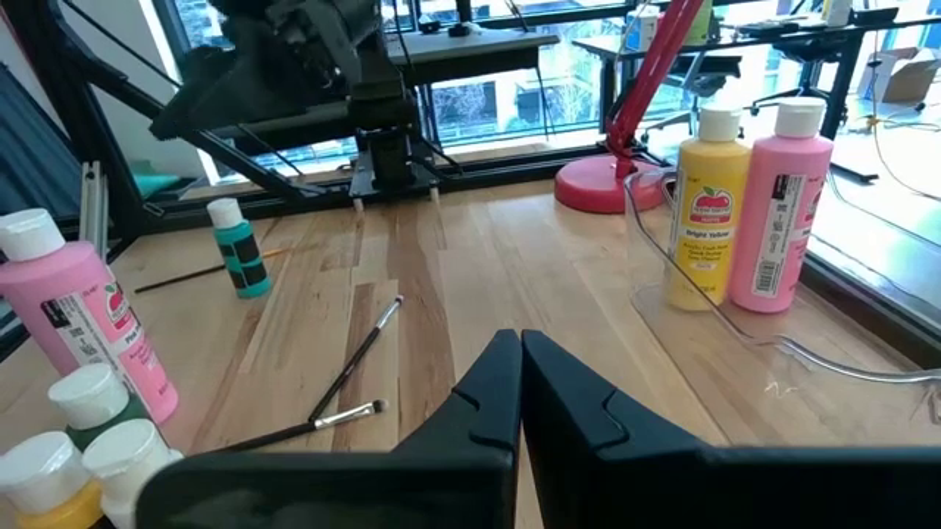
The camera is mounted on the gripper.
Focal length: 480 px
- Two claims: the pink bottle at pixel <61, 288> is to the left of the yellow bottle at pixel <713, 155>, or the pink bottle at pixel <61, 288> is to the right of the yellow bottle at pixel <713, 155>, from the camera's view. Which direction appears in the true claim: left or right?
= left
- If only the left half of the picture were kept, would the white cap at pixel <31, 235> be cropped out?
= no
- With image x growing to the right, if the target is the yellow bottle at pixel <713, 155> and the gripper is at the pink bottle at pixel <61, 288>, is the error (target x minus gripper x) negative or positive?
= positive
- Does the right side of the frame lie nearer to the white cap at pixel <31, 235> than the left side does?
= no
